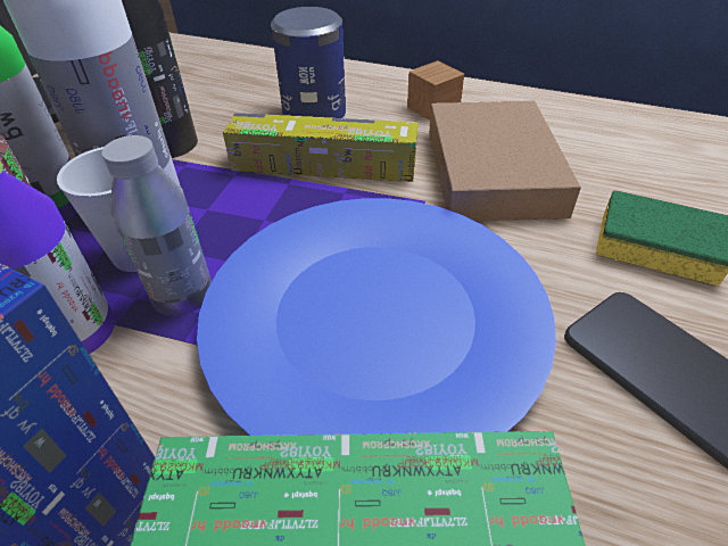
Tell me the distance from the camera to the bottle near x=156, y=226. 13.6 inches
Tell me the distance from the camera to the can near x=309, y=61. 21.2 inches
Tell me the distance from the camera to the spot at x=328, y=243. 17.7 inches
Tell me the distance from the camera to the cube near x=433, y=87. 22.8 inches
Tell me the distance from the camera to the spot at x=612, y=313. 15.4 inches
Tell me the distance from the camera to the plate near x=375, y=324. 15.4 inches
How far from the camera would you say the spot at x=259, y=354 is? 14.4 inches
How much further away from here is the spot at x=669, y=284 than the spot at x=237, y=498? 8.4 inches
